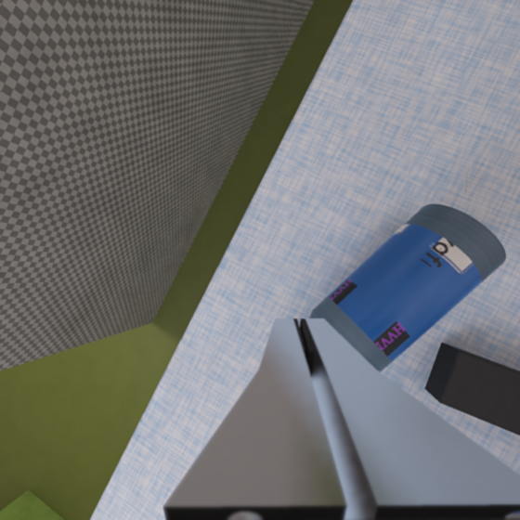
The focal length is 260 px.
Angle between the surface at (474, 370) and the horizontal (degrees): 0
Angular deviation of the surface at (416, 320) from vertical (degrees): 64
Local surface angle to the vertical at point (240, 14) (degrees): 0
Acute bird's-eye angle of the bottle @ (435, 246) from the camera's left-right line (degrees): 44
